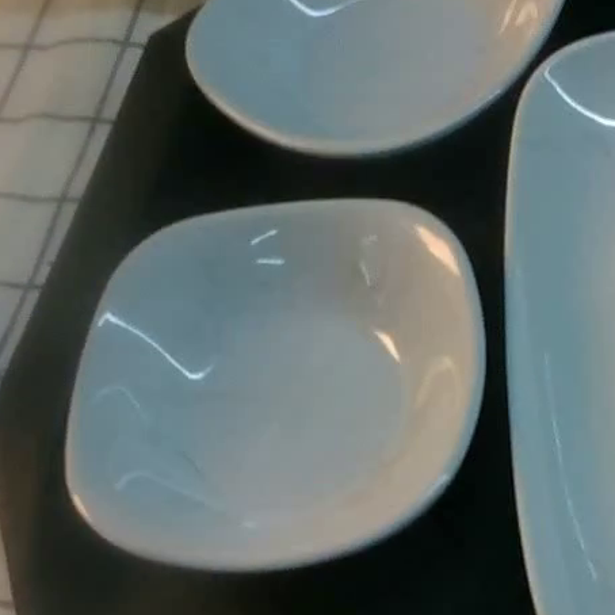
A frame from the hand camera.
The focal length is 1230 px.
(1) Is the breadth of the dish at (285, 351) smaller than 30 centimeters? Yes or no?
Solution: Yes
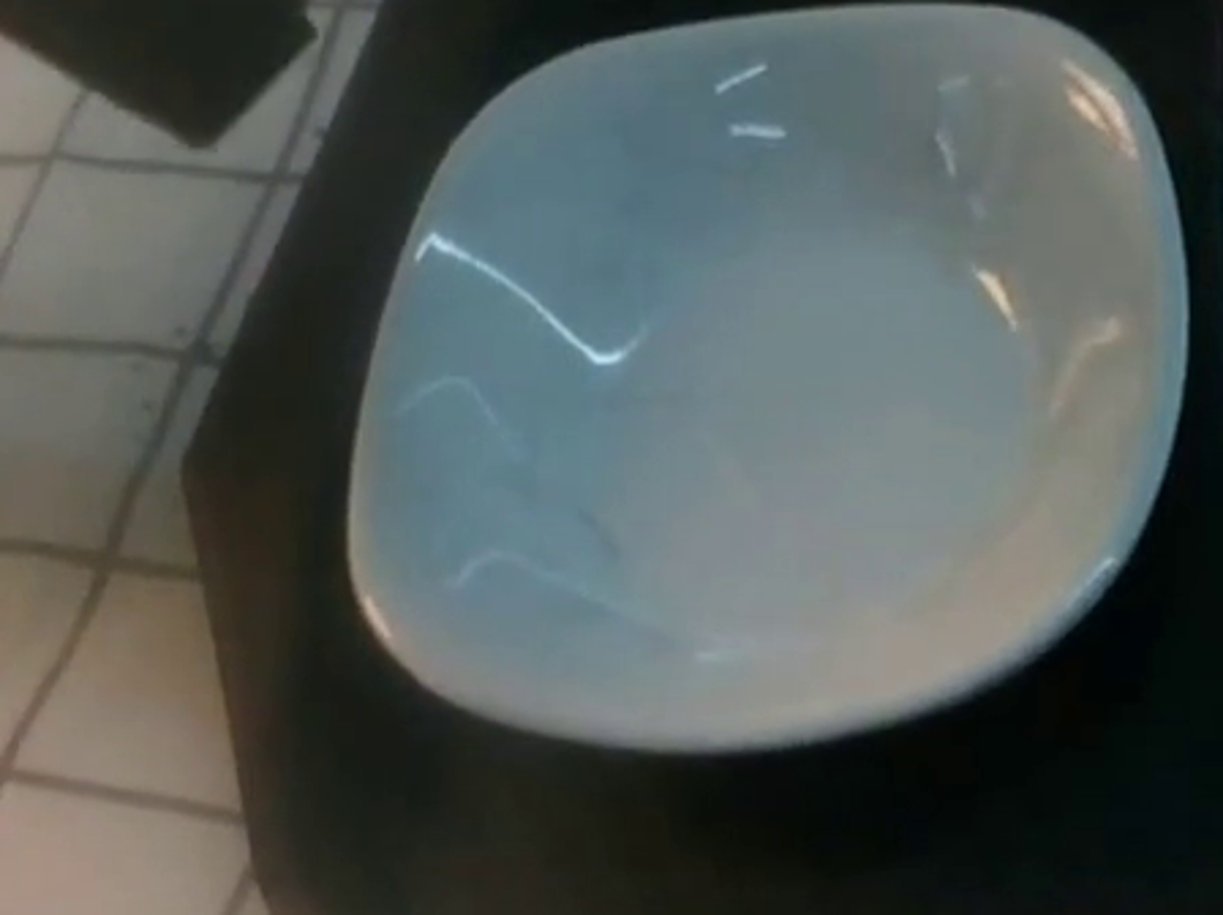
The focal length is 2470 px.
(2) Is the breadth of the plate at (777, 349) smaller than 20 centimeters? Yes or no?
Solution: Yes
